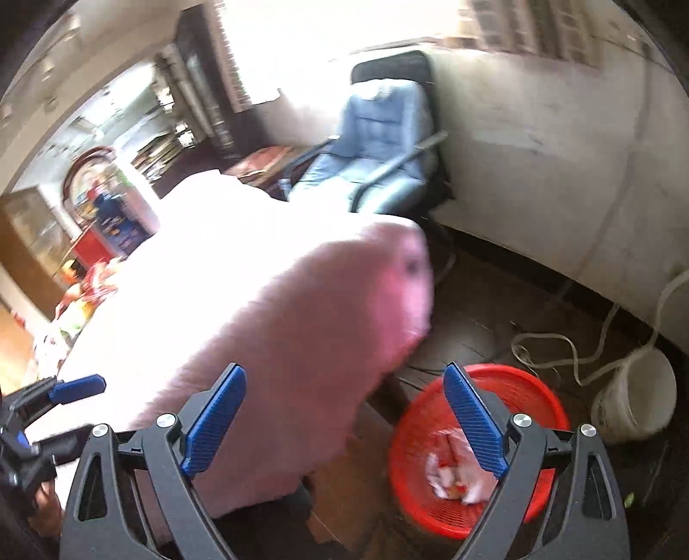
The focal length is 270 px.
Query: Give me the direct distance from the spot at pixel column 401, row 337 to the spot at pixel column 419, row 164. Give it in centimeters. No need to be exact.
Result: Roughly 58 cm.
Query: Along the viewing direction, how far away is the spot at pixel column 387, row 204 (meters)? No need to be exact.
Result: It's 0.68 m away.
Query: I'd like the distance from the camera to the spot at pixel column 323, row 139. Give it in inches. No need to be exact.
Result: Somewhere near 49 in.
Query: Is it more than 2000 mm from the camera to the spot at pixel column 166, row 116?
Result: yes
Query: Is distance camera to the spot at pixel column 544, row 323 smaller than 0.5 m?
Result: no
